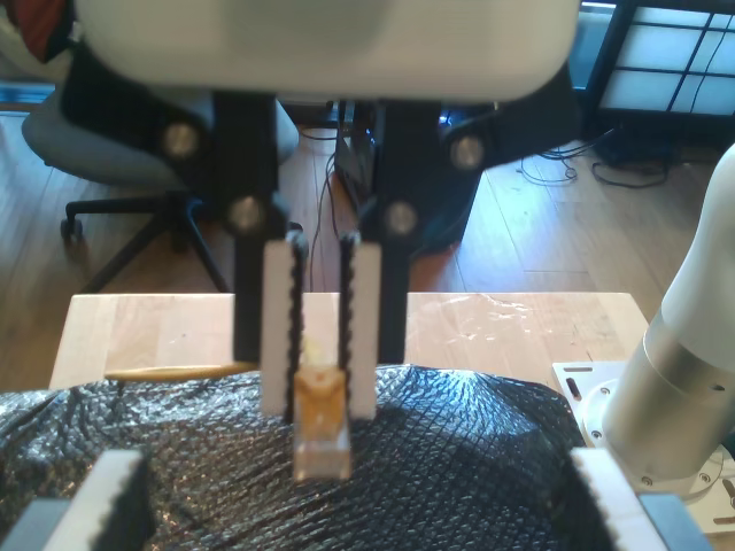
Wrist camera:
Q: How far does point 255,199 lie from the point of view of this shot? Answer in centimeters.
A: 16.1 cm
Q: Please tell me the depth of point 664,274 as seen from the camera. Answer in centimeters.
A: 203.5 cm
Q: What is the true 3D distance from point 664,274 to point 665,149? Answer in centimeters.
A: 71.8 cm
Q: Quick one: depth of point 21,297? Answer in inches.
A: 66.3 in
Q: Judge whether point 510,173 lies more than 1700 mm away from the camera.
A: yes
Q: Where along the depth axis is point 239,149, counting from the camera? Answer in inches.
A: 6.1 in
